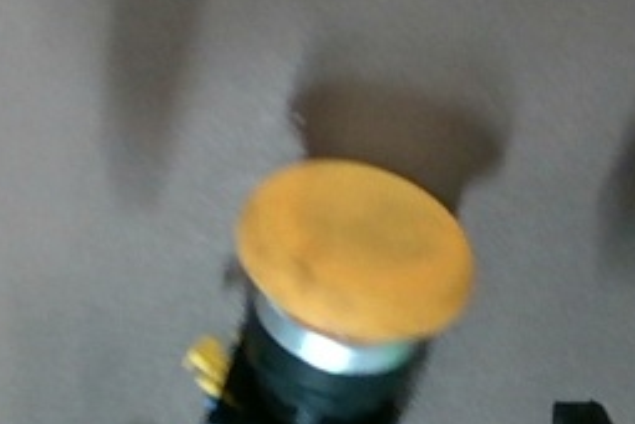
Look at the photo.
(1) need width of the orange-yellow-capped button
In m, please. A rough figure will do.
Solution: 0.04
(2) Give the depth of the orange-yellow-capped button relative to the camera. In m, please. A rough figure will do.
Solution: 0.15
